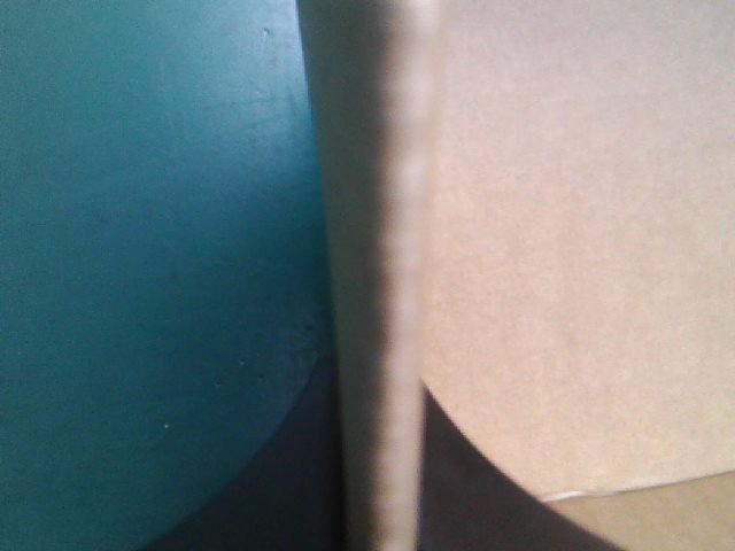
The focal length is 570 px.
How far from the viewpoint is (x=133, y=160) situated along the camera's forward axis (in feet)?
0.694

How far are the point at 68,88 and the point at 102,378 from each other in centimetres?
10.9

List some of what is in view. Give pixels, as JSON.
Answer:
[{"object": "cover", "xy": [586, 253]}]

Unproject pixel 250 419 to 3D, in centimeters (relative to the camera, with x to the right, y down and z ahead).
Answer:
(-4.6, 7.1, 23.5)

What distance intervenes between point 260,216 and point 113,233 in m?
0.055

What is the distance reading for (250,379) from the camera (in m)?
0.232

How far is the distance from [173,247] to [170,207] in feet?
0.051

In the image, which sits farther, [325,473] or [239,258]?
[239,258]

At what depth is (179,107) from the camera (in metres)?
0.211

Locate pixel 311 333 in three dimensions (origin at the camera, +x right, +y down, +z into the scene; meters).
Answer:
(-0.021, 0.035, 0.232)

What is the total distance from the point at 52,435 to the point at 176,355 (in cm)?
5.6

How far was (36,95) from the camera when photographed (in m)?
0.201

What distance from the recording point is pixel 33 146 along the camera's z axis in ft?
0.674

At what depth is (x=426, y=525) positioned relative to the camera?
63mm

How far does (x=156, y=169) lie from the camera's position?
0.700ft

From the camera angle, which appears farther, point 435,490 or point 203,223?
point 203,223

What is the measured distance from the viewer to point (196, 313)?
0.737 ft
